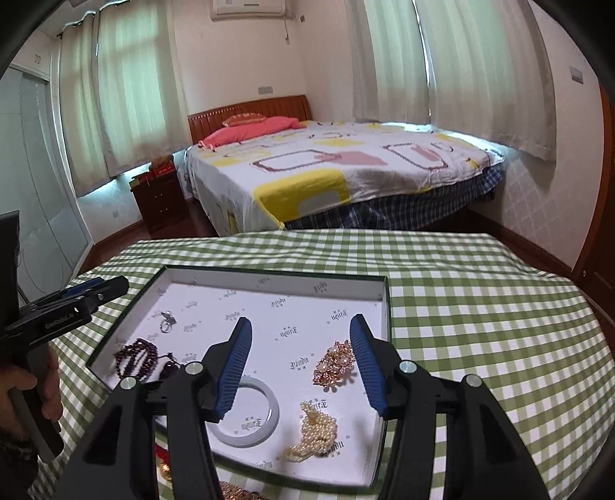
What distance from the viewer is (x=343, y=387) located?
7.45 inches

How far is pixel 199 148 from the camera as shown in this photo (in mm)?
1837

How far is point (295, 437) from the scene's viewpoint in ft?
0.514

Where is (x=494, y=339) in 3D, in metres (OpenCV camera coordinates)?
(0.221, 0.085, 0.187)

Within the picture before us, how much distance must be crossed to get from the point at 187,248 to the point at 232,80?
2.466 metres

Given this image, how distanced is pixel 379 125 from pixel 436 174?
1062 mm

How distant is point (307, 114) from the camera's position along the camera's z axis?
7.887 feet

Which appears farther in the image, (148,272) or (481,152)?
(481,152)

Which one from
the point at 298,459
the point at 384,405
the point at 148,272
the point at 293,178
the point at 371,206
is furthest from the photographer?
the point at 371,206

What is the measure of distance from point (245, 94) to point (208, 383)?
2785 mm

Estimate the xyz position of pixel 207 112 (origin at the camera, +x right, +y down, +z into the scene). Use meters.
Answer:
(-0.931, -1.542, 1.893)

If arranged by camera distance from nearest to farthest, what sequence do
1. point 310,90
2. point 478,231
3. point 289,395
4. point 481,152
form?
1. point 289,395
2. point 481,152
3. point 478,231
4. point 310,90

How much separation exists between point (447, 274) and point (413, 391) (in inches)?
10.49

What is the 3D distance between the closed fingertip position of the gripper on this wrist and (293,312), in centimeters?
14.4

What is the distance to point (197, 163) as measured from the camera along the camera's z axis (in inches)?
50.99

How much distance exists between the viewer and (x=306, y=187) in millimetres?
483

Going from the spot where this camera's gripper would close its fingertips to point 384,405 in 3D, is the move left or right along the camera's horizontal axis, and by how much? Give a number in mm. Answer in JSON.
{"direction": "right", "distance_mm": 27}

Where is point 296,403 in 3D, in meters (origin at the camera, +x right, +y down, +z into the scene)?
(-0.002, 0.123, 0.183)

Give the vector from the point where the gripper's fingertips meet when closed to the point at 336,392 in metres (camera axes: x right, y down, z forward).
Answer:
(0.033, 0.078, 0.057)

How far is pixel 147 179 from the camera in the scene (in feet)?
5.439

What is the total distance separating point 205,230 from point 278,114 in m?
1.603

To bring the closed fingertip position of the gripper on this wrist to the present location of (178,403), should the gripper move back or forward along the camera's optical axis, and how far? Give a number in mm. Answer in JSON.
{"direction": "back", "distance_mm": 72}

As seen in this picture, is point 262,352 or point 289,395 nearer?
point 289,395

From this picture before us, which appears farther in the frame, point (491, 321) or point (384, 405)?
point (491, 321)

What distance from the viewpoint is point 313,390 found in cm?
19.2

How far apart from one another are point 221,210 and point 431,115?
1523 mm

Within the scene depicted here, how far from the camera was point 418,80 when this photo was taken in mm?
1070
